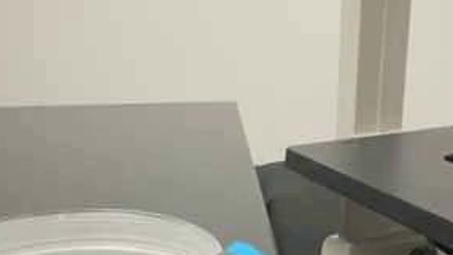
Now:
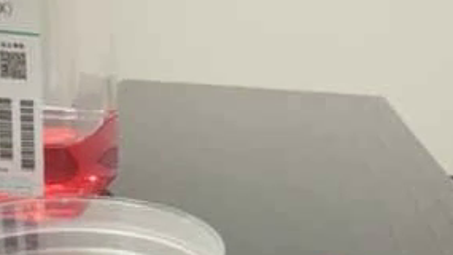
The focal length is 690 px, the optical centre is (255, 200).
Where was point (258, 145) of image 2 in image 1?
[86, 170]
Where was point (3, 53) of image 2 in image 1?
out of view
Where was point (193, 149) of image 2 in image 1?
[17, 181]
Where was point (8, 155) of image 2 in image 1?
out of view
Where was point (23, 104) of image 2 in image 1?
out of view
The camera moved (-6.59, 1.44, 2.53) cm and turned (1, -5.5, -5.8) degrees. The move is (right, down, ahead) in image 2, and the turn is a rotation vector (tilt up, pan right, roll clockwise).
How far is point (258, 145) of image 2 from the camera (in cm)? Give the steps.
In image 1: (86, 170)
Lens distortion: small
Corrected for the turn = (86, 170) rotated by (-1, 5.5, 5.8) degrees = (158, 169)
Disparity in x = 158 - 258 = -100 px
Pixels from centre = 158 - 255 = -97 px
Depth = (focal length * move right - pixels from centre * move ahead) / disparity = (690 * (-6.59) - (-97) * 2.53) / (-100) = (-4547.1 - (-245.41)) / (-100) = -4301.69 / (-100) = 43.0 cm
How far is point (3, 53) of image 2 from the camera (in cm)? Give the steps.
In image 1: out of view, so can't triangulate
Estimated depth ≈ 23.4 cm
